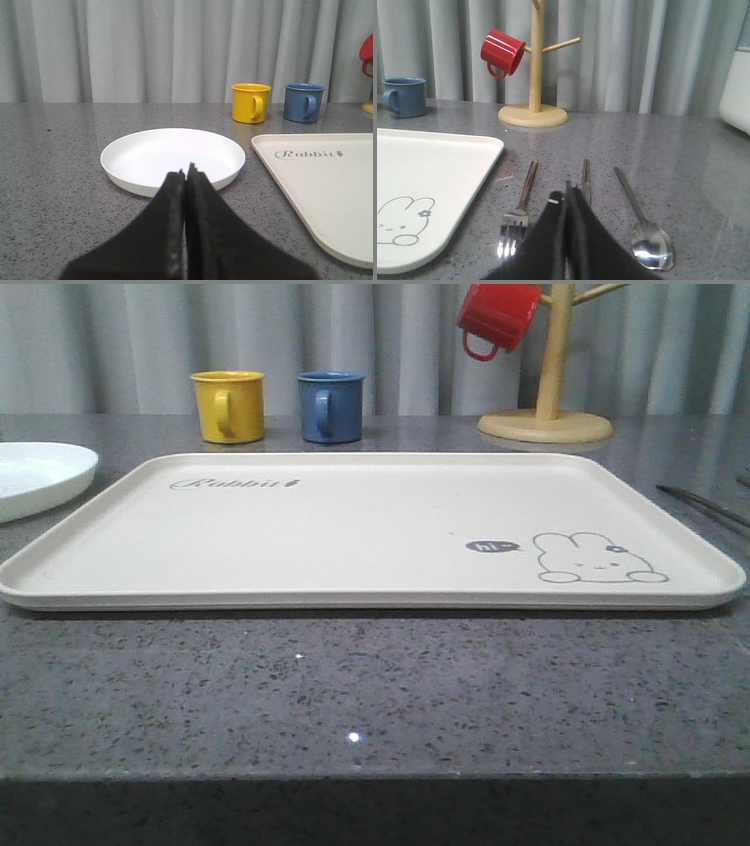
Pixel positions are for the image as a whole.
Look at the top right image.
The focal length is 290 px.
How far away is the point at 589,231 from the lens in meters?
0.082

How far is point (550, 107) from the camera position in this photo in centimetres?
66.1

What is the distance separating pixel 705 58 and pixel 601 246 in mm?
719

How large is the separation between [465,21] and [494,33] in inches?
6.81

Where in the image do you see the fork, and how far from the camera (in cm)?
(517, 213), 27.9 cm

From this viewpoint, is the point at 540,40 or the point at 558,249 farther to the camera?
the point at 540,40

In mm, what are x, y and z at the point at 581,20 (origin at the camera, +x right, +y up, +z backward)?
(45, 259, -662)

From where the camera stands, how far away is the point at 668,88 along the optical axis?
71.1 centimetres

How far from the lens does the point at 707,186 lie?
373 millimetres

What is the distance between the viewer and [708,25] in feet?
2.145

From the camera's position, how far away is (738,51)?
22.93 inches

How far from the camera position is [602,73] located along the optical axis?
693 millimetres

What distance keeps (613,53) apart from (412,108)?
0.444m

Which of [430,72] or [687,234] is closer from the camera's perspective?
[687,234]

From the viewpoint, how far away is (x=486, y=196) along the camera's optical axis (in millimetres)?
318

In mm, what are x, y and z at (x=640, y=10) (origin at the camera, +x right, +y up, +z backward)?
(178, 278, -658)

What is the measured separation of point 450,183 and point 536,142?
172 millimetres

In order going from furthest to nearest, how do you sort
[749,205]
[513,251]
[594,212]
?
[749,205], [594,212], [513,251]
